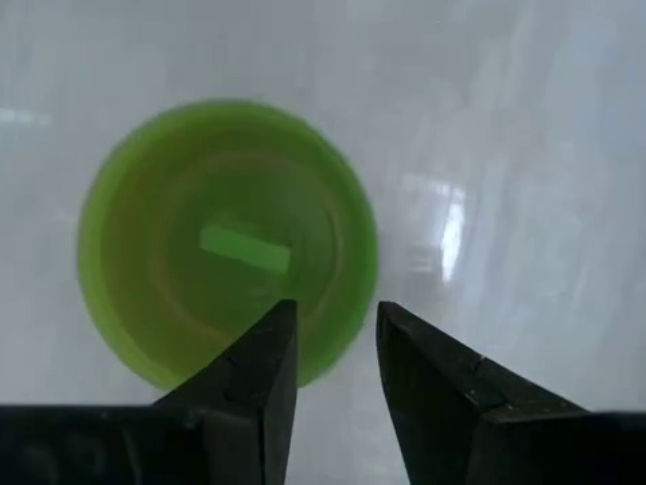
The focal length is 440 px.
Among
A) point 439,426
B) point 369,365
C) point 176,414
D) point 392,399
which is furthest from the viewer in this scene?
point 369,365

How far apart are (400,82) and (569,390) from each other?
0.181 m

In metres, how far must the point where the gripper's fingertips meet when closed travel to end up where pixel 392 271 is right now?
0.123

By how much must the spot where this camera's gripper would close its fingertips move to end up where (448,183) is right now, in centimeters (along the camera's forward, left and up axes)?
(11.9, -6.0, 4.9)

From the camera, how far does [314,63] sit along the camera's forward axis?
0.230 meters

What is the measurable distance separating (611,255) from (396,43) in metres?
0.155

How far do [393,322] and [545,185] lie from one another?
0.176 m

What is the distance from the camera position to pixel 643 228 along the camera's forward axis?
22.8 centimetres

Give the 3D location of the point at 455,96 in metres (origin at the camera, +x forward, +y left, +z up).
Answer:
(0.229, -0.068, 0.075)

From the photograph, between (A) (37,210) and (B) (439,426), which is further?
(A) (37,210)

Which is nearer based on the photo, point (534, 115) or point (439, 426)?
point (439, 426)

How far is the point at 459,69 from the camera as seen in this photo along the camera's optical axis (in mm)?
229

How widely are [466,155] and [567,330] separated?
0.339ft

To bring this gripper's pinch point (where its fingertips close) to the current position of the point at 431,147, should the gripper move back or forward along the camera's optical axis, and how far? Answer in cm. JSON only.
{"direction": "forward", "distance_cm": 11.9}

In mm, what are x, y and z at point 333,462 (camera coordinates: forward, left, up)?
(229, -5, -116)

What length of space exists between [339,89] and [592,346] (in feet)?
0.609

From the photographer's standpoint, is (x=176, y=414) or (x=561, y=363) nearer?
(x=176, y=414)

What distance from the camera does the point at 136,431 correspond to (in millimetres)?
33

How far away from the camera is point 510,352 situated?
0.228 metres

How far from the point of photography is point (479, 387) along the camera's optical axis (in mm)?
64

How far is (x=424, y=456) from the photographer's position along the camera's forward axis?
75mm

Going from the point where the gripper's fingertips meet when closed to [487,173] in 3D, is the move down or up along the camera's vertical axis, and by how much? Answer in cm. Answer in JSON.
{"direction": "up", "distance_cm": 5.5}

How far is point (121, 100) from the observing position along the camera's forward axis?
23.3 cm

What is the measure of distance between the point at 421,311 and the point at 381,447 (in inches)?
2.93

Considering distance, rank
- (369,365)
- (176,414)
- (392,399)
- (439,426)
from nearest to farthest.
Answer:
(176,414), (439,426), (392,399), (369,365)

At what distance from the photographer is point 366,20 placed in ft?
0.752

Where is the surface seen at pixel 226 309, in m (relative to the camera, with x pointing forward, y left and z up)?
(0.192, 0.043, -0.030)
